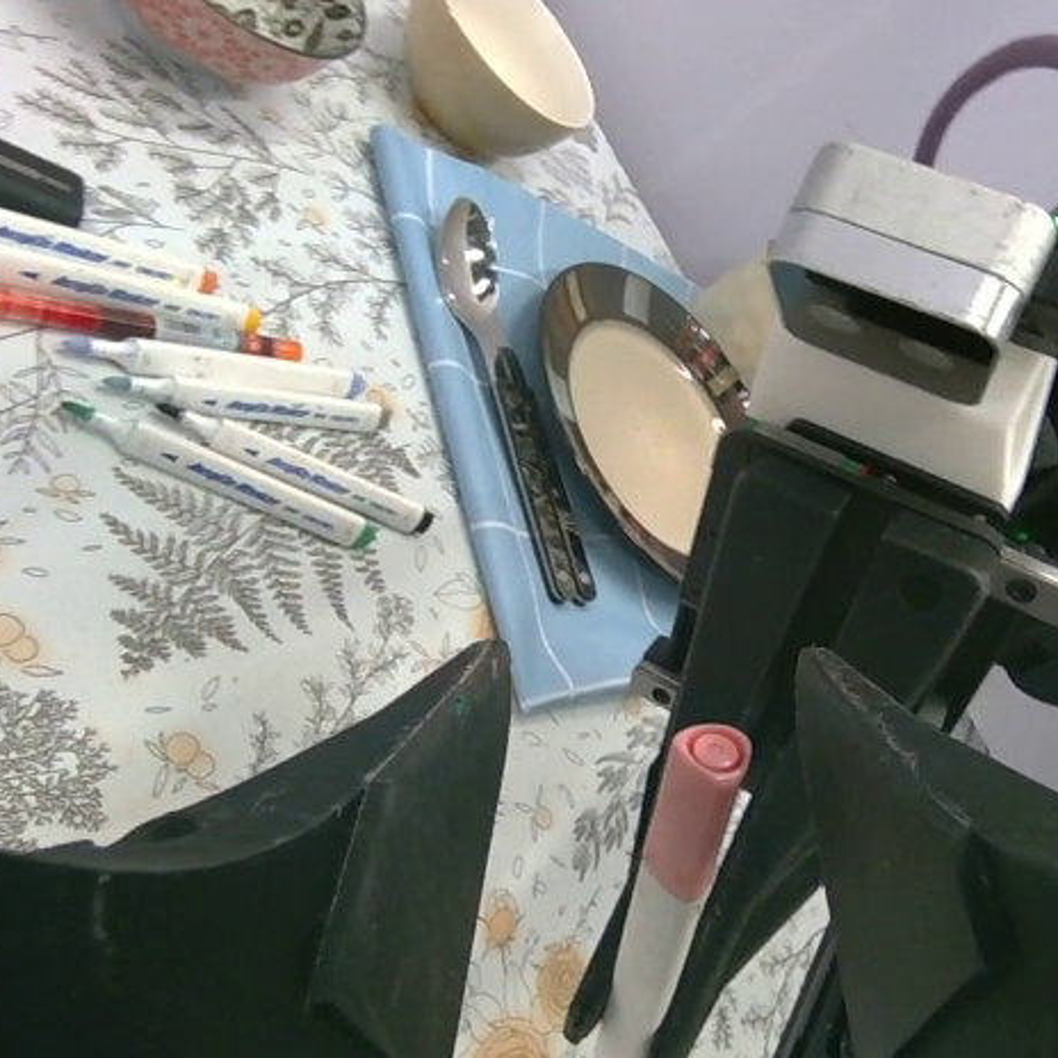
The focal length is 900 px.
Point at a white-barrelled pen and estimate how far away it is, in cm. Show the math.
Pixel: (254, 404)
Endpoints: (101, 384), (386, 420)
Size in the image = √((386 - 101)² + (420 - 384)²) = 287 px
Physical size ≈ 10.8 cm
Distance = focal length · physical size / size in the image = 900 · 10.8 / 287 = 33.9 cm
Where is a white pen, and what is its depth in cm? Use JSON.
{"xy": [147, 443], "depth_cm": 29.3}
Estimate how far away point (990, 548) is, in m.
0.170
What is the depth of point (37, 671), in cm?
25.1
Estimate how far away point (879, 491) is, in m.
0.174
